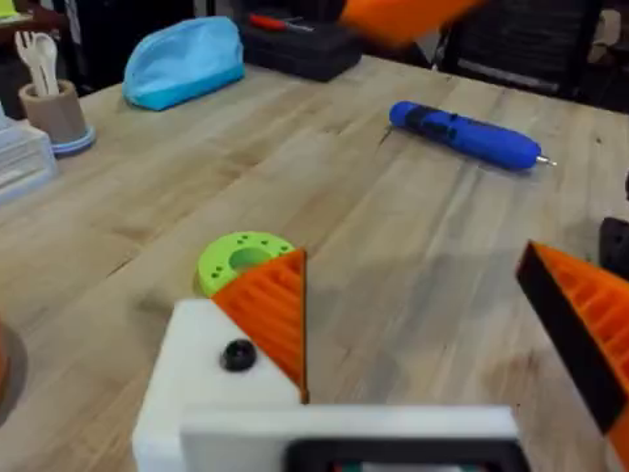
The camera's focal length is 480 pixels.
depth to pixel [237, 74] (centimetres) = 78.4
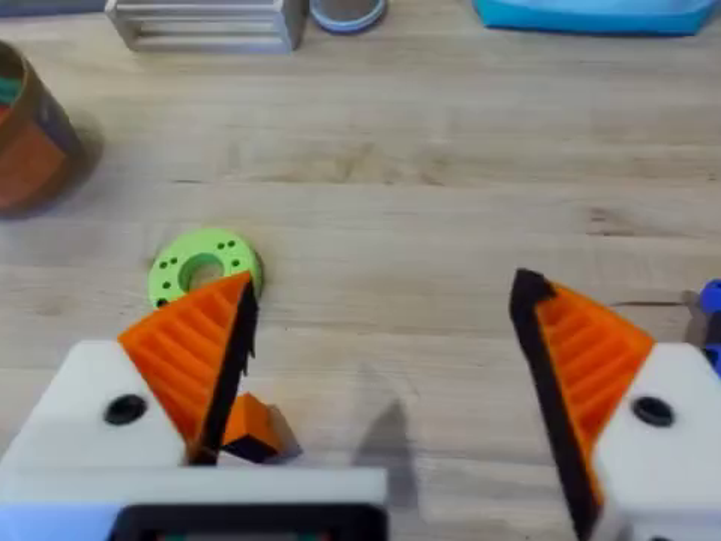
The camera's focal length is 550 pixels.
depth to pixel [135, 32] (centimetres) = 58.5
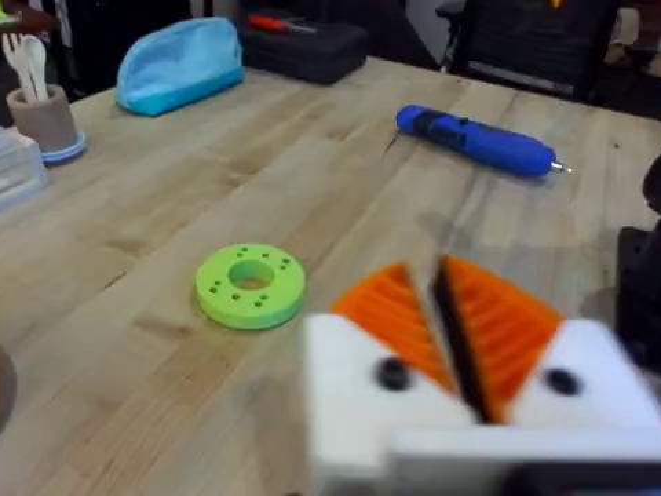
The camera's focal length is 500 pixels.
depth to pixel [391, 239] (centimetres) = 49.8
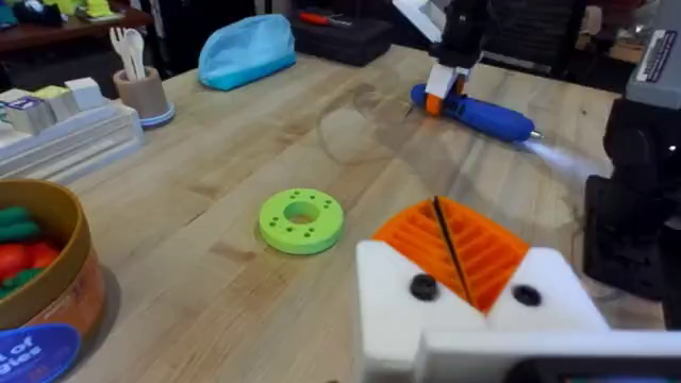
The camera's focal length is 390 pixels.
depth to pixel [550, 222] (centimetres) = 45.0
